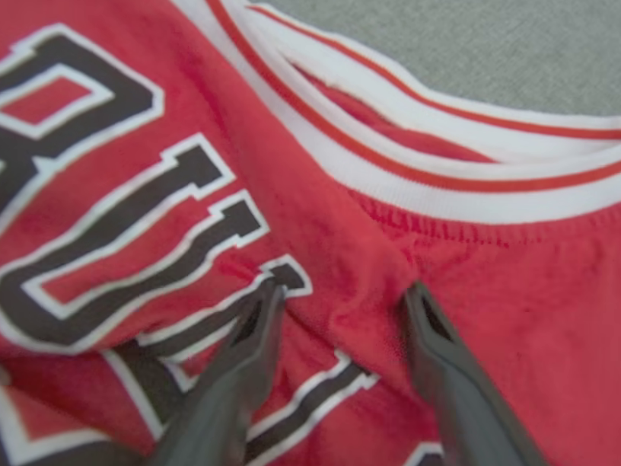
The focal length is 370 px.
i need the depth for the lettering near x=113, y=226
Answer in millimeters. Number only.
82
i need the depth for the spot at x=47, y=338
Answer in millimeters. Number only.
76
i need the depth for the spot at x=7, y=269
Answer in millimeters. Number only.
78
